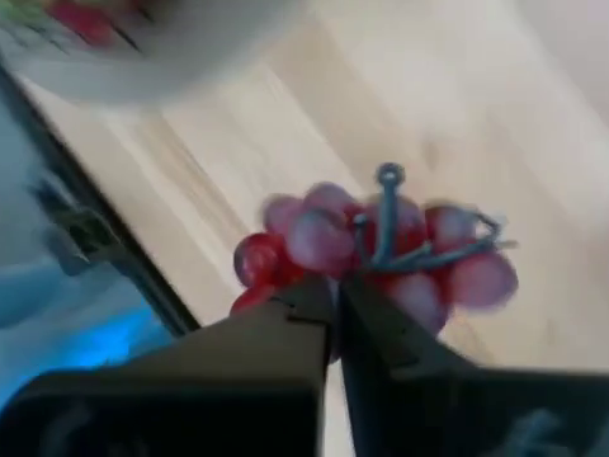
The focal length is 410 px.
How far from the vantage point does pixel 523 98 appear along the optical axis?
264 millimetres

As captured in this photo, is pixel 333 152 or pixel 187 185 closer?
pixel 333 152

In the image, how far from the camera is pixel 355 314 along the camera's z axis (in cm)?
8.1

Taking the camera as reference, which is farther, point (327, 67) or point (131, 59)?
point (131, 59)

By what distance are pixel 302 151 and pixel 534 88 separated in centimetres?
15.4

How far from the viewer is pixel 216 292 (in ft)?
1.140

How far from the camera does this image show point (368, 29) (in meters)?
0.276

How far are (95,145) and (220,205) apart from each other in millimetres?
126

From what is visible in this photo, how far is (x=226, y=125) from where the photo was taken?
31.3 cm

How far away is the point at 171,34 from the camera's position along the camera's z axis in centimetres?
30.8

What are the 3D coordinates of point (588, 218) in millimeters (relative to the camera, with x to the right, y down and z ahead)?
(180, -6, 270)

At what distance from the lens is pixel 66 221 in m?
0.310

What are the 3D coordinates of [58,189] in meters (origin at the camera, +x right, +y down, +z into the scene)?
(-0.214, -0.034, 0.342)

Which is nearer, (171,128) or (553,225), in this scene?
(553,225)

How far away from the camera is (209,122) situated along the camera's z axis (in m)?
0.316

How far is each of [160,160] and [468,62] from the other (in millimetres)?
240

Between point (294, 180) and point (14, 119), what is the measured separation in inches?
10.74

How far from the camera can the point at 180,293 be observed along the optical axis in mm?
356

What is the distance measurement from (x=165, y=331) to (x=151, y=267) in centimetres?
6.2

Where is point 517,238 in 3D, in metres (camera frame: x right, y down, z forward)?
(0.142, 0.006, 0.282)

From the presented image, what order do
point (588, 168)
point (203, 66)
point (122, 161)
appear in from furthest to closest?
1. point (122, 161)
2. point (203, 66)
3. point (588, 168)

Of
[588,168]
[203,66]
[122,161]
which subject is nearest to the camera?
[588,168]
